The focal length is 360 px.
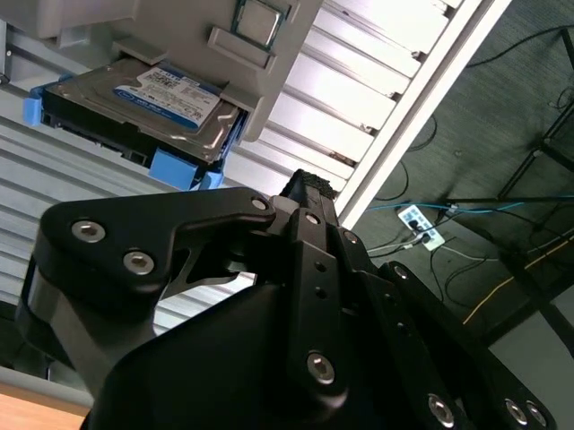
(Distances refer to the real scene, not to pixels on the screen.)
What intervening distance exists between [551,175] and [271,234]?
1485mm

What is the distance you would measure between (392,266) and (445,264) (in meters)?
1.55

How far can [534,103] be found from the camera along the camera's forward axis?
1143 mm

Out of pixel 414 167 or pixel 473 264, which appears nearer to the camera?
pixel 414 167

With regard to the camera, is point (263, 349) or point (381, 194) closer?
point (263, 349)

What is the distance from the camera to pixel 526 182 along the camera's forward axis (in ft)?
4.14

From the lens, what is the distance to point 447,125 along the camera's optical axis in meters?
1.20

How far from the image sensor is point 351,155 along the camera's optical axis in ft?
1.24

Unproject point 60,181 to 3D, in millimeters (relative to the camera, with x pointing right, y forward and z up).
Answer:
(-262, 411, 37)

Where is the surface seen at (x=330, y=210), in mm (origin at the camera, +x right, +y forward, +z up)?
(18, 142, 1)

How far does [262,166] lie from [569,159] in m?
1.14

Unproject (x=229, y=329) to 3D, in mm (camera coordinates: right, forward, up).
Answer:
(-11, 71, -23)

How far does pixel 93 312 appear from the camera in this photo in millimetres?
69

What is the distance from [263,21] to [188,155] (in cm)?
15.7

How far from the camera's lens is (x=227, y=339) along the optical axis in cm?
6.9

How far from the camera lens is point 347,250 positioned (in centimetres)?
11.6

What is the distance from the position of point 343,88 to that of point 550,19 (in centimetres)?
107.7

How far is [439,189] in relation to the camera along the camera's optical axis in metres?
1.32

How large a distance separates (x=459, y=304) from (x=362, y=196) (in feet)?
4.88

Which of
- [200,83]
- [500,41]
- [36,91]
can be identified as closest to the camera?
[36,91]

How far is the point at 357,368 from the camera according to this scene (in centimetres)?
7.7

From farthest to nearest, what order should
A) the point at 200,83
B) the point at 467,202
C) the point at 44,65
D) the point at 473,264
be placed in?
the point at 473,264
the point at 467,202
the point at 44,65
the point at 200,83

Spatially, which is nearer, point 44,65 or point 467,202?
point 44,65
